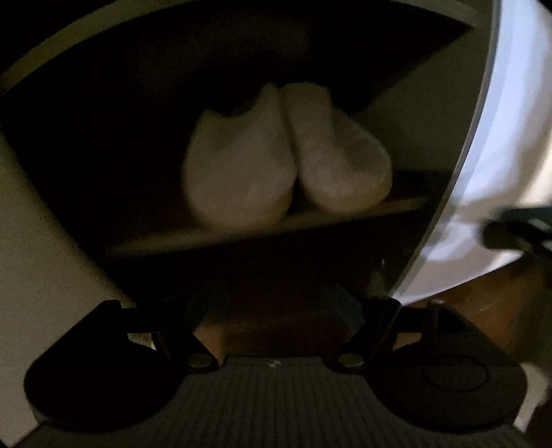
What is the true 3D distance from the surface at (320, 374) to the surface at (470, 346)? In cm, please. -> 4.7
Am I right that the surface at (320, 374) is closer to the camera than the surface at (470, 301), or not? (yes/no) -> Yes
Estimate how far from the lens the surface at (179, 387) is. In cm, please. -> 4.9
